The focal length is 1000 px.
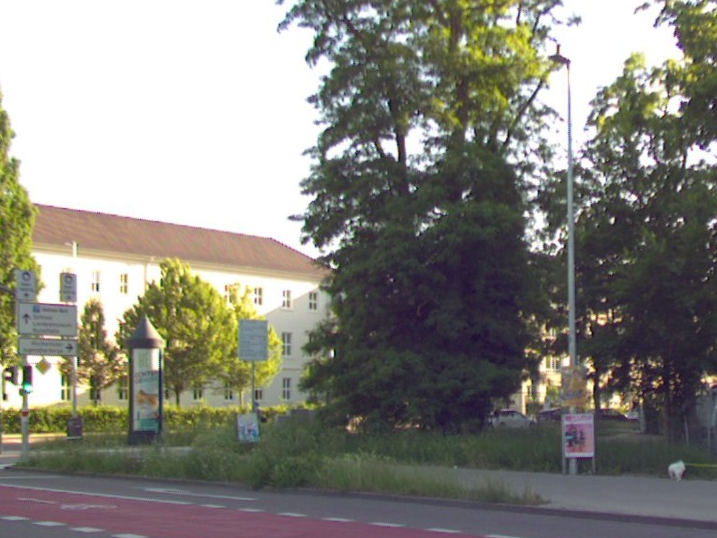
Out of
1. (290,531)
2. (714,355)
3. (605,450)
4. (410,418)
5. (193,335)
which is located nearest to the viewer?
(290,531)

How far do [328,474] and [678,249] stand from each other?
884cm

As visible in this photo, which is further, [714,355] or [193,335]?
[193,335]

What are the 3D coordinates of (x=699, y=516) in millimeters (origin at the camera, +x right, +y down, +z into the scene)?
(4852, 3388, 13528)

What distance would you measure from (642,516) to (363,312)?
14.8 meters

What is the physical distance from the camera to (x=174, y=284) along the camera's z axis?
7313 cm

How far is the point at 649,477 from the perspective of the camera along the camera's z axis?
1907cm

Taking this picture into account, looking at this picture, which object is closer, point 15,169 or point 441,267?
point 441,267

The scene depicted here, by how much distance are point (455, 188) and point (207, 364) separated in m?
41.9

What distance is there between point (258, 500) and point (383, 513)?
3450 millimetres

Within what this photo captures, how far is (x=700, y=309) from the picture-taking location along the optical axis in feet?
71.5

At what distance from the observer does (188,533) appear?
1205cm

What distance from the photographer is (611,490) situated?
17.3 metres

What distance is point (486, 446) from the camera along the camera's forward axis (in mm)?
22671

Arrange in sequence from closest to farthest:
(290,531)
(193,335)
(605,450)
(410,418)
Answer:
(290,531) < (605,450) < (410,418) < (193,335)

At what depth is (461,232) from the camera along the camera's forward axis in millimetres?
26672

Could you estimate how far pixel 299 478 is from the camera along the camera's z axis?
1943 cm

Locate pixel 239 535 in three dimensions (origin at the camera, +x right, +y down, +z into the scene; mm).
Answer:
(-1377, 3026, 11565)

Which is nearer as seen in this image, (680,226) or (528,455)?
(528,455)

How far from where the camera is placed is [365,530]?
1215 centimetres

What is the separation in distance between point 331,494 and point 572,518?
5.51m

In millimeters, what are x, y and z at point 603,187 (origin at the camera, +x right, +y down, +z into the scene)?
(5466, -1748, 22017)

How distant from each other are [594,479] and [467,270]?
1205cm
